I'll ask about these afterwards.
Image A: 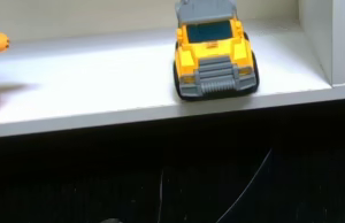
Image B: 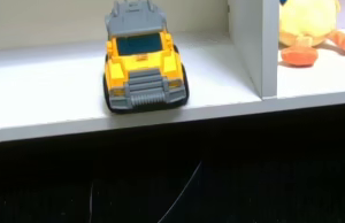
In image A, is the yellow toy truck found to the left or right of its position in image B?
right

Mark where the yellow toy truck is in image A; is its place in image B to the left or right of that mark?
left

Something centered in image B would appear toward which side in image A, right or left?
right

